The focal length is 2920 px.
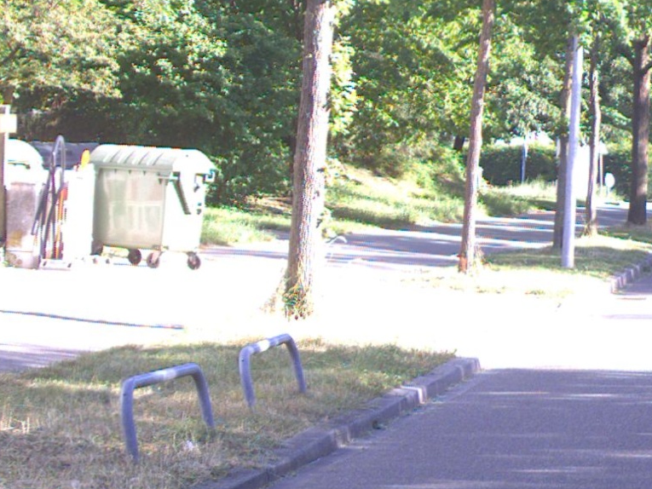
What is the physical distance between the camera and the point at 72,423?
601 inches

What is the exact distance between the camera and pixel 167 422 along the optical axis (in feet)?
51.4

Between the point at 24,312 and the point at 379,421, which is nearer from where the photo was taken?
the point at 379,421

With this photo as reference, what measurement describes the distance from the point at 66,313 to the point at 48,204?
791cm

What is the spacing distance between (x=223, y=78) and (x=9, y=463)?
4468 cm

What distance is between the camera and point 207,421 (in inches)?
607

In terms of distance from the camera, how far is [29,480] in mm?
12737

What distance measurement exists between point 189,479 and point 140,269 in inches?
779

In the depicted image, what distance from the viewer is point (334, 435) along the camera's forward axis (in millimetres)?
16106

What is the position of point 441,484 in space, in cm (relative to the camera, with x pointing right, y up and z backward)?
(58, -118, -1450)

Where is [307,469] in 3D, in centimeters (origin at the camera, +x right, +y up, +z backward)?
(-10, -114, -1492)

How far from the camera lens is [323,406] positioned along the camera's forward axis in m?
17.5

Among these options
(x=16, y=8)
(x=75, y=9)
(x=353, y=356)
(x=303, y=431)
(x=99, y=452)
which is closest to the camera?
(x=99, y=452)

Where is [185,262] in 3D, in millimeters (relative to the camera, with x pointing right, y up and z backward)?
(-1706, -216, -35574)

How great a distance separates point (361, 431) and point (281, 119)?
4295 cm

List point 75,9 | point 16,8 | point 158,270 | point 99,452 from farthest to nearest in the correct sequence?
point 75,9
point 16,8
point 158,270
point 99,452

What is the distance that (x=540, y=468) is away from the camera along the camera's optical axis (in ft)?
49.8

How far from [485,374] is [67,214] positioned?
1213cm

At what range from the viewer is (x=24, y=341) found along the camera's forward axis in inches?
862

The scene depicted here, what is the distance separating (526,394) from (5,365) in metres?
3.70

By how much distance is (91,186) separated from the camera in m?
34.9

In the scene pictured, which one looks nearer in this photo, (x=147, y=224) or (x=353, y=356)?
(x=353, y=356)

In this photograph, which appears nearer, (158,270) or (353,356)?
(353,356)
